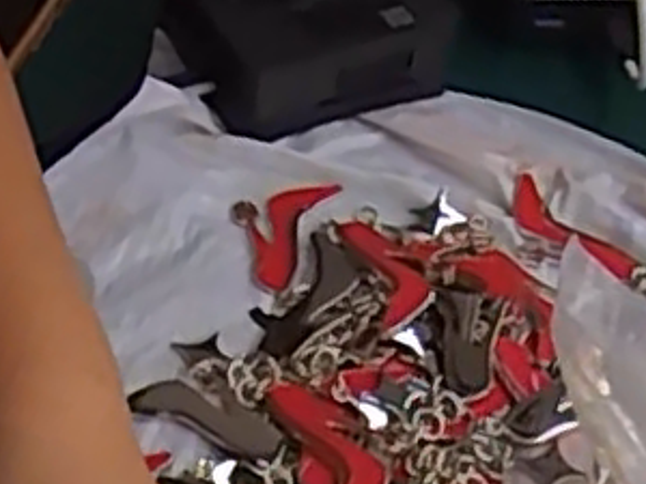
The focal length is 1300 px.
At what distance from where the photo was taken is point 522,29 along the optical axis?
1.485ft

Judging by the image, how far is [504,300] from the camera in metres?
0.363

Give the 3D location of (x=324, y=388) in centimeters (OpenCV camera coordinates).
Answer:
(0.0, 3.8, 34.1)

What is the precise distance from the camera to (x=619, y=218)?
40.2cm

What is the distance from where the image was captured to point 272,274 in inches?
14.73

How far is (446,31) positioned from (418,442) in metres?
0.146

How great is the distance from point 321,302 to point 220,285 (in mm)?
30

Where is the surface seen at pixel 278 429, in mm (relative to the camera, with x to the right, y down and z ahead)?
(-11, 47, 333)

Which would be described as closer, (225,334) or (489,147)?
(225,334)

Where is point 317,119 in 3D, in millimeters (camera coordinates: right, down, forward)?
(-2, -39, 411)

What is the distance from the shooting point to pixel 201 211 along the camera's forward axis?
15.21 inches

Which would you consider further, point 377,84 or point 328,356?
point 377,84

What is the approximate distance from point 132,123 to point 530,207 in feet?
0.404

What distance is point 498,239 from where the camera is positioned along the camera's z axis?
386 mm

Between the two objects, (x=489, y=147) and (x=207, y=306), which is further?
(x=489, y=147)

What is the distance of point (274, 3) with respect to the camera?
0.409 m

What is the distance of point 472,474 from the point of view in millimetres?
327

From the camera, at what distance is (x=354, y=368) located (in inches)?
13.63

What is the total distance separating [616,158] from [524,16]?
70 millimetres
